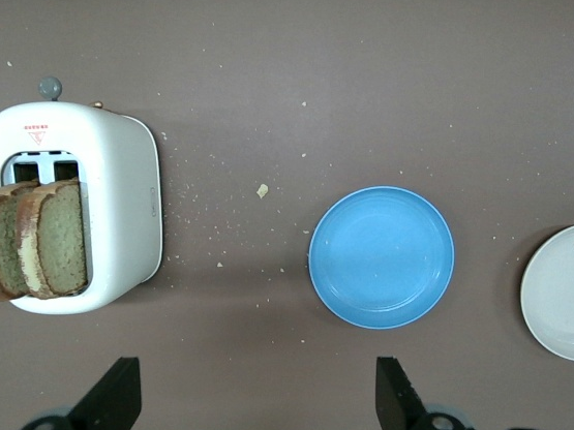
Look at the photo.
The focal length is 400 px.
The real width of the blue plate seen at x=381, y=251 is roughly 19.7 centimetres.
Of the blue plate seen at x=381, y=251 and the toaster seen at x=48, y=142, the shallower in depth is the toaster.
